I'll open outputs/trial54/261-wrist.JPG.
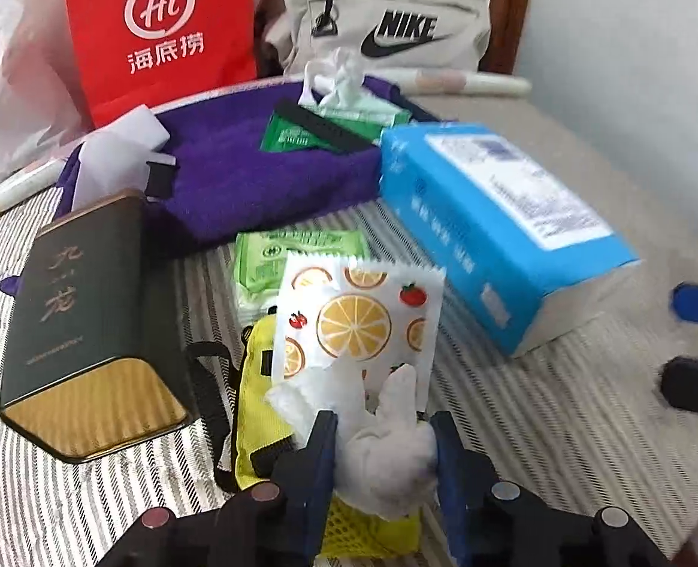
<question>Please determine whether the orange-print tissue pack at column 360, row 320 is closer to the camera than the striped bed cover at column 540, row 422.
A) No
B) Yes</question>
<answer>B)</answer>
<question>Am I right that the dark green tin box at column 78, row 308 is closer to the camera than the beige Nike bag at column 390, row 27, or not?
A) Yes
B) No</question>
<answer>A)</answer>
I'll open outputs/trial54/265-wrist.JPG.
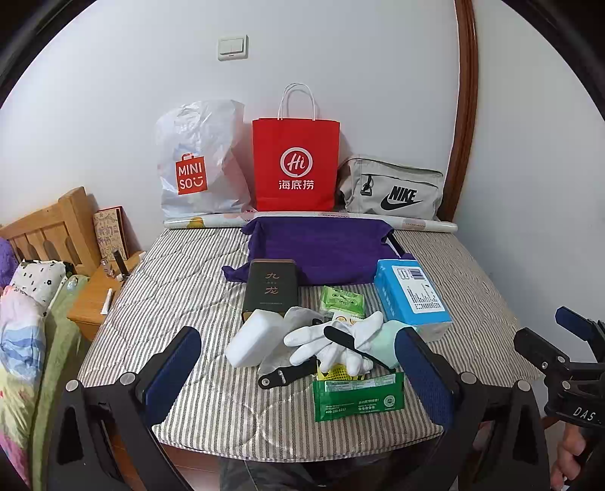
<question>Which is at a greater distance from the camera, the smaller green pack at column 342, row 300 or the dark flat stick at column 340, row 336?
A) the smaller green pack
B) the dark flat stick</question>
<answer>A)</answer>
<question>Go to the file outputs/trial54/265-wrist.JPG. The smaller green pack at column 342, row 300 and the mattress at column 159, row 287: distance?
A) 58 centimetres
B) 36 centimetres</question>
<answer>B)</answer>
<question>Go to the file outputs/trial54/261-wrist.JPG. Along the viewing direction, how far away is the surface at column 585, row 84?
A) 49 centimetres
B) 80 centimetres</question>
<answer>A)</answer>
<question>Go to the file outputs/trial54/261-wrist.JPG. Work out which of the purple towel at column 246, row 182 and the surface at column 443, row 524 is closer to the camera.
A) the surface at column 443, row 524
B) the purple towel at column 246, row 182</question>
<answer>A)</answer>
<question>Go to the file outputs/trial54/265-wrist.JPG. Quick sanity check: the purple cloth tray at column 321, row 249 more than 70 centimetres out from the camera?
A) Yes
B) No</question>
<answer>B)</answer>
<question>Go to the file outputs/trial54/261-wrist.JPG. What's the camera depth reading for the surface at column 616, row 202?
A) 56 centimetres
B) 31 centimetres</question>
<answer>B)</answer>
